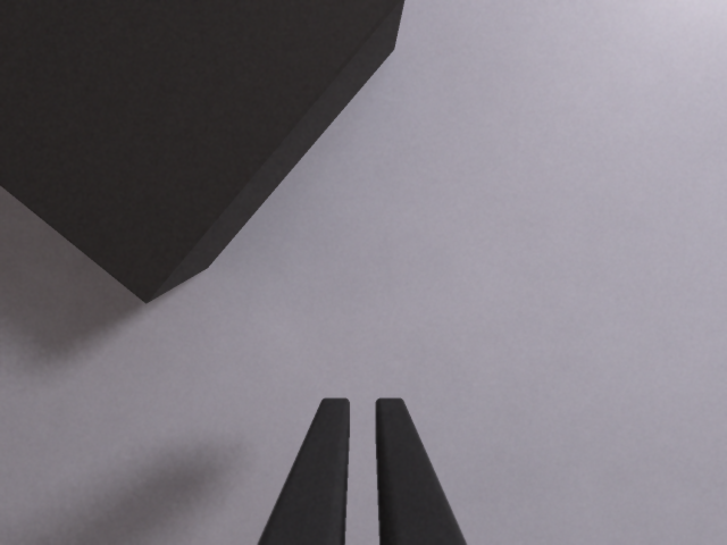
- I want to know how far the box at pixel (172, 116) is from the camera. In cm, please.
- 10.5 centimeters
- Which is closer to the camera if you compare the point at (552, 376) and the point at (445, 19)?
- The point at (445, 19)
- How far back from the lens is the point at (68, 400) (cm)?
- 17.0 centimeters
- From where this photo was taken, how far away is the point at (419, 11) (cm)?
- 14.3 centimeters
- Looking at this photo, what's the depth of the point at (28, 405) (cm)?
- 17.1 centimeters
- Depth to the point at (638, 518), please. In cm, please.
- 17.8 centimeters
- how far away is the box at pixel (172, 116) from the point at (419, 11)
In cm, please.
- 8.4 centimeters
